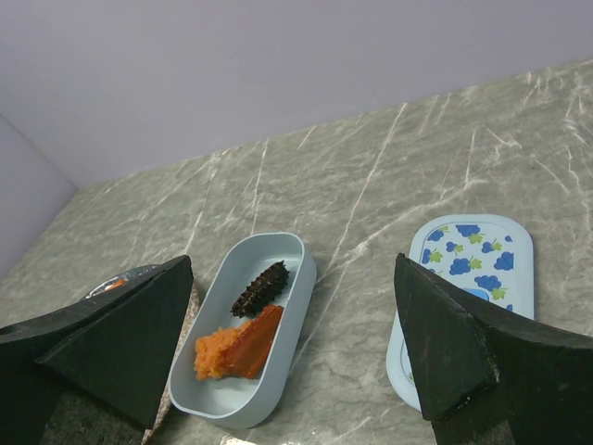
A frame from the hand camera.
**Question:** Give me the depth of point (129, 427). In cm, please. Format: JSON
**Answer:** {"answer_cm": 9.8}

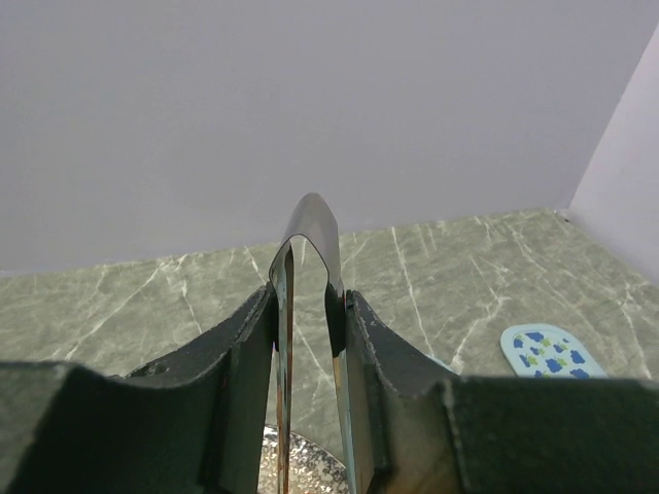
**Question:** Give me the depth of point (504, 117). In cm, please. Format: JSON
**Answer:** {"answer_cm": 61.1}

